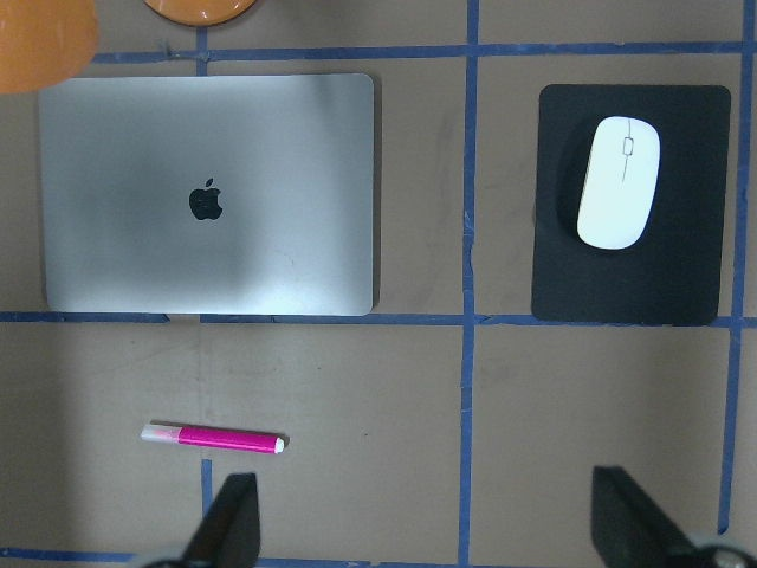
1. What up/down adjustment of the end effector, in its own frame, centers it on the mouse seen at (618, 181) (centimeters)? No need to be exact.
Up by 12 cm
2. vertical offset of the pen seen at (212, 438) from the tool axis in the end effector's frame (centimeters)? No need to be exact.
Down by 12 cm
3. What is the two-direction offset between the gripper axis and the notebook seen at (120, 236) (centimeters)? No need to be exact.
Left by 25 cm, then up by 7 cm
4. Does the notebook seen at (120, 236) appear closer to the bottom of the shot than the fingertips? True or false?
False
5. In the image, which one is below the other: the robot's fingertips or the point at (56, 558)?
The point at (56, 558)
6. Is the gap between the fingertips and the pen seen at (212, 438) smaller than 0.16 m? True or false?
False
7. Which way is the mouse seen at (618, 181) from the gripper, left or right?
Right
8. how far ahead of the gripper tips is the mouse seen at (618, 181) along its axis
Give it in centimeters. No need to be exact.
31 cm
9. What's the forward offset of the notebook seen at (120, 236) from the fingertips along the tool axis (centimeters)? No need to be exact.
35 cm
